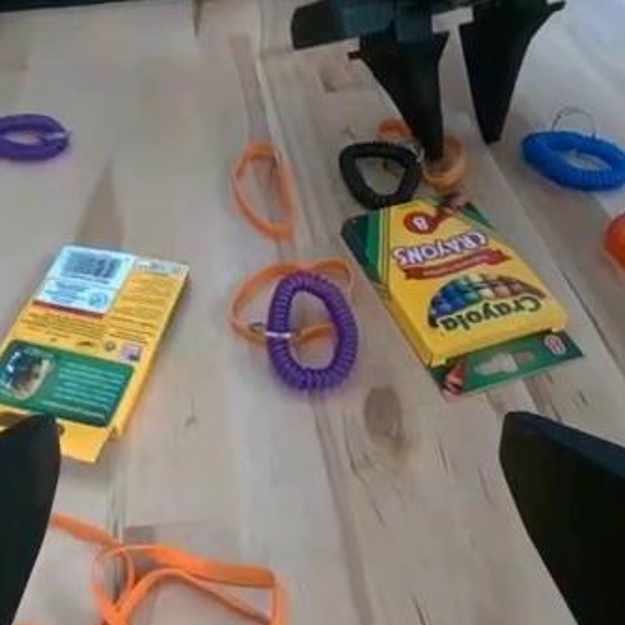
Prompt: If an object sitting exactly at the photo's centre swapped places with the glossy crayon box at <467, 295>, which way would that object move, right or left?
Response: Right

Prompt: Sliding the glossy crayon box at <467, 295> straight sideways out of the frame, which way is the longer trip, left or right?
Response: Left

